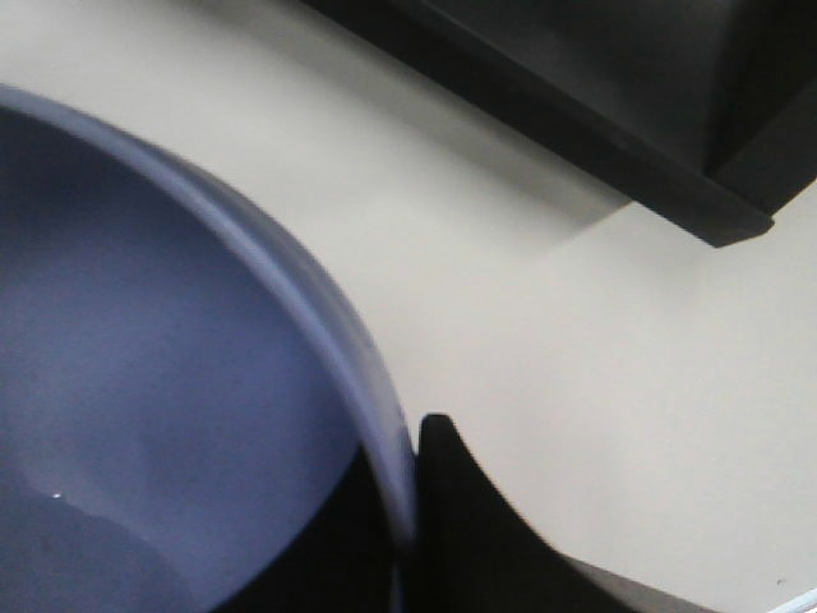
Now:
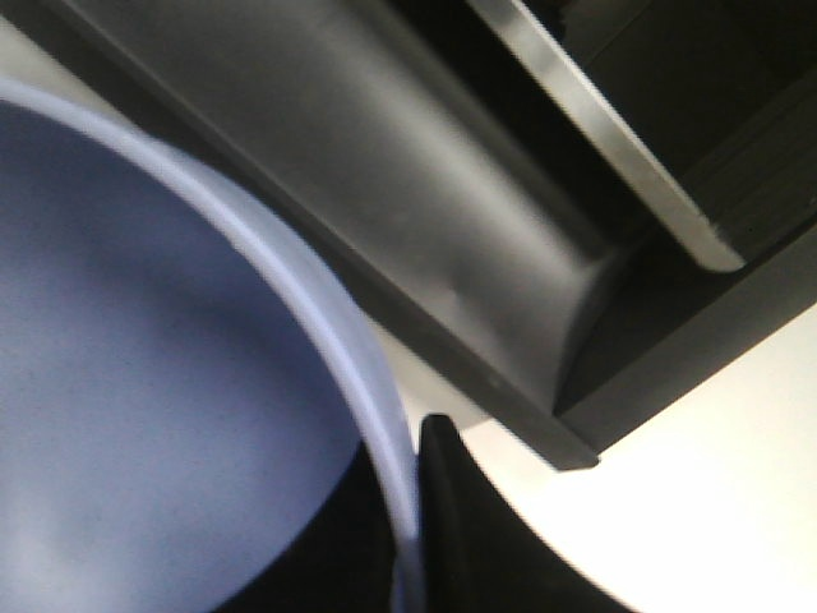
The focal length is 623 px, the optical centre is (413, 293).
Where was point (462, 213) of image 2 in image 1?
out of view
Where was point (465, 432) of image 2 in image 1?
[593, 222]
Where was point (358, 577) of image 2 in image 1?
on the gripper
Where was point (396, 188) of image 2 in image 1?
out of view
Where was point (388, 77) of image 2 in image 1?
out of view
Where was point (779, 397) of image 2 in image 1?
out of view
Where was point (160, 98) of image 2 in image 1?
out of view
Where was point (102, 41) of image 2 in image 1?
out of view
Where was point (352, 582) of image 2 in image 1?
on the gripper
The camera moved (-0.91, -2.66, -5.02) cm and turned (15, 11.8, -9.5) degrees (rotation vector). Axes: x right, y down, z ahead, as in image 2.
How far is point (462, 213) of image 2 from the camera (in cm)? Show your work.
Same point in image 1: out of view, so can't triangulate
Depth ≈ 31.0 cm
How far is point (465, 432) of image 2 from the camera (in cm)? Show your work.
Same point in image 1: (593, 222)
Lens distortion: small
With the camera's turn undone = (593, 222) rotated by (-15, -11.8, 9.5) degrees = (456, 405)
Parallax in y = 405 − 432 = -27 px
Pixels from centre = 405 − 293 = 112 px
Depth = (focal length × move down − pixels from centre × move ahead) / parallax = (623 × (-2.66) − 112 × (-5.02)) / (-27) = (-1657.18 − (-562.24)) / (-27) = -1094.94 / (-27) = 40.6 cm
